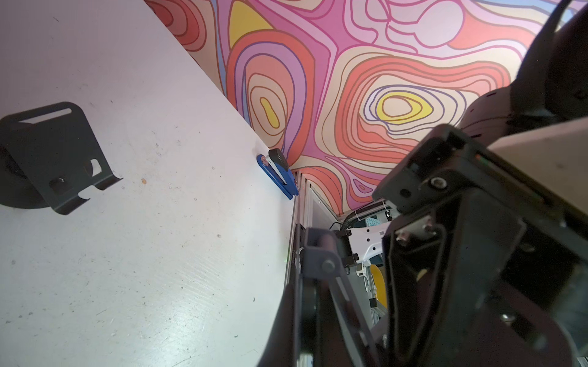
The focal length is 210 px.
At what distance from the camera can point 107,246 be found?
22.9cm

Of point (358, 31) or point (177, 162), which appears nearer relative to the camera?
point (177, 162)

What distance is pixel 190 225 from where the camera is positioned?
1.044 ft

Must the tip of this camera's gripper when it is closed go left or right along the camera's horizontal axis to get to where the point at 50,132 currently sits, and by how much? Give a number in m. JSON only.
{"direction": "left", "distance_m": 0.207}

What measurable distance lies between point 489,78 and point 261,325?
2.358 ft

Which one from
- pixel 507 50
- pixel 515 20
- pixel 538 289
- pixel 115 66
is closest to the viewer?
pixel 538 289

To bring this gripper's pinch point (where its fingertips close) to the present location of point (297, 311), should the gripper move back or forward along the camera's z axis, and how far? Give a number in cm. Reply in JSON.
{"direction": "back", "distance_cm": 2.0}

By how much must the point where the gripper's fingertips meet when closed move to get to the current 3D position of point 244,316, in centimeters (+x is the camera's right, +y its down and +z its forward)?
(-8.2, 15.8, 24.0)

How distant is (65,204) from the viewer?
0.19m

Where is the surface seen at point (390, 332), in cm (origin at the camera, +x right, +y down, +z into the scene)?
(3.8, 5.8, 8.3)

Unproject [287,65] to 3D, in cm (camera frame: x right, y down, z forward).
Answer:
(-1.9, -27.3, 52.0)

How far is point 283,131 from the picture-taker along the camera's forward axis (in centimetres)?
63.8

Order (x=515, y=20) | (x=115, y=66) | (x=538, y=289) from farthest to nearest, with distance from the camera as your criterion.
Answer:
(x=515, y=20) → (x=115, y=66) → (x=538, y=289)

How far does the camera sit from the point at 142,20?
39.1cm

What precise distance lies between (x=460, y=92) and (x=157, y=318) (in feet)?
2.43

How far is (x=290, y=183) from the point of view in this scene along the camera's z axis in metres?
0.57

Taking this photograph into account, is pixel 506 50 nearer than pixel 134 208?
No

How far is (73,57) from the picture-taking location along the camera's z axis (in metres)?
0.27

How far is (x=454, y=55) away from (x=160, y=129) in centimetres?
63.6

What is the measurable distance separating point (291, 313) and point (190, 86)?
48.2cm

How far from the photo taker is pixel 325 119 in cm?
59.9

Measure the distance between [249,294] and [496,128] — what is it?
14.87 inches

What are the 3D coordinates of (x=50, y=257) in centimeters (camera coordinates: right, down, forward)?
(-22.9, 6.8, 19.2)

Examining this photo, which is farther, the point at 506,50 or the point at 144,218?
the point at 506,50

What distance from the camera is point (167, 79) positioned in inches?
15.34

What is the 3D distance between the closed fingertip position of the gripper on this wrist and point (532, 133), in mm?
119

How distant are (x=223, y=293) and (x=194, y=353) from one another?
75 millimetres
